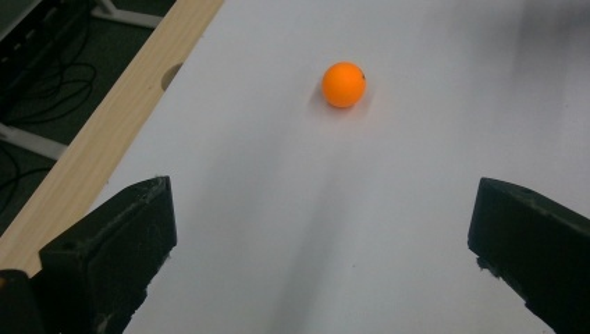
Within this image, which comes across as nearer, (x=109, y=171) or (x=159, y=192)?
(x=159, y=192)

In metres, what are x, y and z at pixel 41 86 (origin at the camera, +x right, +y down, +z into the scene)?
(-1.183, -0.373, 1.395)

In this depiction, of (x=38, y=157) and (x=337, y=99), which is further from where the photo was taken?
(x=38, y=157)

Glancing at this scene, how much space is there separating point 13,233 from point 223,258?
0.25 metres

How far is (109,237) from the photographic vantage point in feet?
0.20

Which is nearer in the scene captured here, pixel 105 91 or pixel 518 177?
pixel 518 177

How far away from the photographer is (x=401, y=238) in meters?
0.24

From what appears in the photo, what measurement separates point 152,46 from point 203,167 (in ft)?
0.73

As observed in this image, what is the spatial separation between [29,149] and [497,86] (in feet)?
5.16

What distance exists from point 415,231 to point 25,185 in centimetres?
146.3

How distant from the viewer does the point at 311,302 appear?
0.744 ft

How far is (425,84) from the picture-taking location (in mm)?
296

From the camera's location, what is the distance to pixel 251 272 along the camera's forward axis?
244mm

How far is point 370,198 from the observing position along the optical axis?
25.5 centimetres

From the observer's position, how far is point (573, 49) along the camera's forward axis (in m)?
0.29

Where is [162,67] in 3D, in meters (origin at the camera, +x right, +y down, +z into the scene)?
(-0.170, -0.127, 0.384)

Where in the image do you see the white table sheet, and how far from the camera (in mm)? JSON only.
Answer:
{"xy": [390, 209], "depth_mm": 248}

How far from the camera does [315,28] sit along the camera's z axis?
356 millimetres
